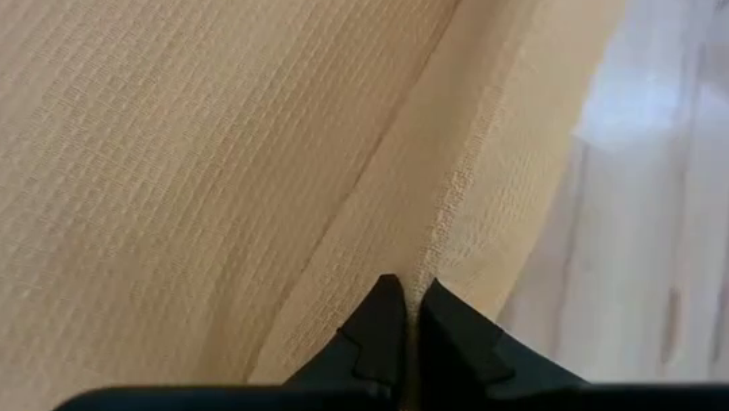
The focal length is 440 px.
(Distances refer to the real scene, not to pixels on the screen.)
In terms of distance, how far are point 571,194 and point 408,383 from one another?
0.141 m

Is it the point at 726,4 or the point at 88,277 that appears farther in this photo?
the point at 726,4

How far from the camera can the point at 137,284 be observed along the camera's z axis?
0.127 m

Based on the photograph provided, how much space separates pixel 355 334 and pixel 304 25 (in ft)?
0.370

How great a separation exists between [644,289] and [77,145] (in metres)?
0.244

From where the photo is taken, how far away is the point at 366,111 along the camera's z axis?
0.147 meters

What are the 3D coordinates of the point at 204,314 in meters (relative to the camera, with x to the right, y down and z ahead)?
(-0.049, 0.033, 0.132)

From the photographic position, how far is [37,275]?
0.118 metres

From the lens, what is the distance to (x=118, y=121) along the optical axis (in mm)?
128

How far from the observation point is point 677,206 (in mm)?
222

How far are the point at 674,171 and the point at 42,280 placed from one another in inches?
10.70

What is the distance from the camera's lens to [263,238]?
0.139 metres

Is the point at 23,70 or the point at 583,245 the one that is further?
the point at 583,245

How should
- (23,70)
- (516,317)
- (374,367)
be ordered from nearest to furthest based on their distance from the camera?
1. (374,367)
2. (23,70)
3. (516,317)

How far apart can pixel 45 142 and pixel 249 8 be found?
0.236 ft

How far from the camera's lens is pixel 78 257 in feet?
0.401

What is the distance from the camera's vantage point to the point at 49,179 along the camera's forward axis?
121mm

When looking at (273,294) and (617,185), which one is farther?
(617,185)

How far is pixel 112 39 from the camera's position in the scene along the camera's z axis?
0.421 feet

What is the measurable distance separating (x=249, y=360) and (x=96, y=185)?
0.219 ft

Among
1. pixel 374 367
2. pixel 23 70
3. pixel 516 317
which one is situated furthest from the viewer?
pixel 516 317

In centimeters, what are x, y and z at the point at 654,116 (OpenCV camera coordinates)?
(14.6, -4.4, 21.8)

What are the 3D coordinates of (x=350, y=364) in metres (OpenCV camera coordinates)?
(-0.002, 0.023, 0.062)
